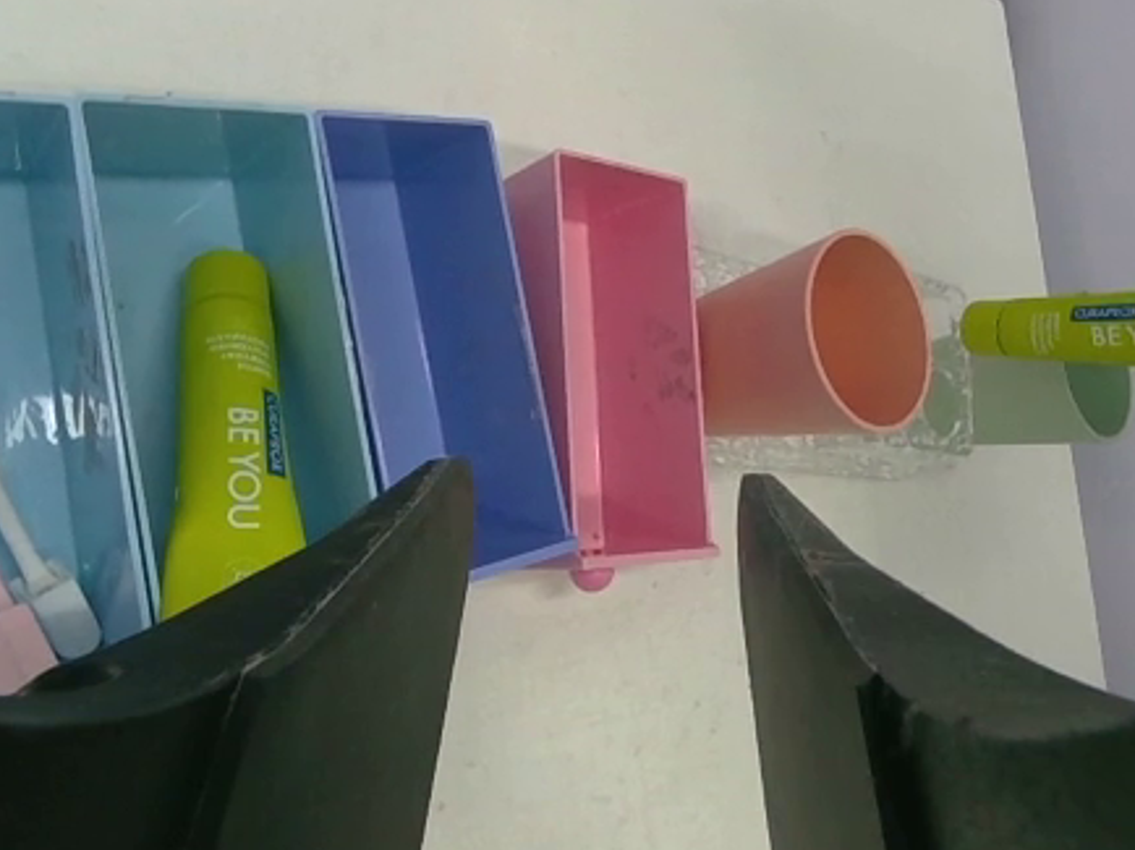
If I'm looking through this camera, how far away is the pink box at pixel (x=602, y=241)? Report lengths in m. 0.496 m
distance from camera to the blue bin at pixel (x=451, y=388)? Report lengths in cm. 42.8 cm
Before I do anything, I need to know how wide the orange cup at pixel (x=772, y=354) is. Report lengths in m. 0.102 m
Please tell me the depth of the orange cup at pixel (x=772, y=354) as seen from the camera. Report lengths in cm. 42.1 cm
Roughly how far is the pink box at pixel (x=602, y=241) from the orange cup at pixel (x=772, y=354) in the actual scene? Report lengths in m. 0.118 m
